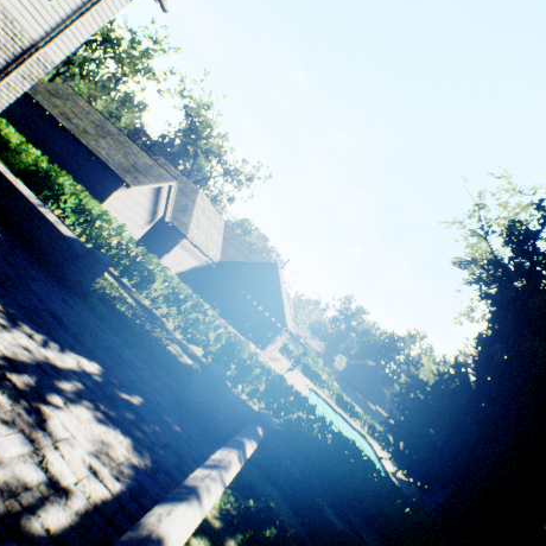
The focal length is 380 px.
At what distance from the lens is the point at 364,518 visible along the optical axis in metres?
15.2

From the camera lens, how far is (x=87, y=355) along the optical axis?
662cm

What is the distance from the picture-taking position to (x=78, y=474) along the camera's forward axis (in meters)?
4.18

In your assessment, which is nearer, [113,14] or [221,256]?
[113,14]

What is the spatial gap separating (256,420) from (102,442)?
316cm

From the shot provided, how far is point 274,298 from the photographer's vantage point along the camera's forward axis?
133 ft

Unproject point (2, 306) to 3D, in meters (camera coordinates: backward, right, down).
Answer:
(-5.94, -3.88, 0.48)

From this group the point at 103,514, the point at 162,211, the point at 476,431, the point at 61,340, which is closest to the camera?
the point at 103,514

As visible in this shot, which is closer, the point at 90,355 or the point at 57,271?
the point at 90,355

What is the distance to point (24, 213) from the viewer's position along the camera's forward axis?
912 centimetres

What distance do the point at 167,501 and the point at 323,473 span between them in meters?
13.3

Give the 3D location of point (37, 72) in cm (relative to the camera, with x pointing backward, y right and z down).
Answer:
(-1007, -589, -508)

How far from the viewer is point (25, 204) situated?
9.16 meters

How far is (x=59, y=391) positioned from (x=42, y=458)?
4.30 feet

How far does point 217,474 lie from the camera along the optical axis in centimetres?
430

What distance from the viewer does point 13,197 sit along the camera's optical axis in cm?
924

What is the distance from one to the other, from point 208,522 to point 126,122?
2907 inches

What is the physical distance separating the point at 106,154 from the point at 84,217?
662cm

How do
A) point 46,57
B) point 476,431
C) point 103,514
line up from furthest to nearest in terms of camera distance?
point 476,431 > point 46,57 > point 103,514

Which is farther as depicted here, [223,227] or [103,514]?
[223,227]

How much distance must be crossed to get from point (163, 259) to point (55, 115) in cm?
1241

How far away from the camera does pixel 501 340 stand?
73.3 feet

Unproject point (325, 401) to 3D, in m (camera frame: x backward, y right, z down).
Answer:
(-48.02, 6.88, 16.17)
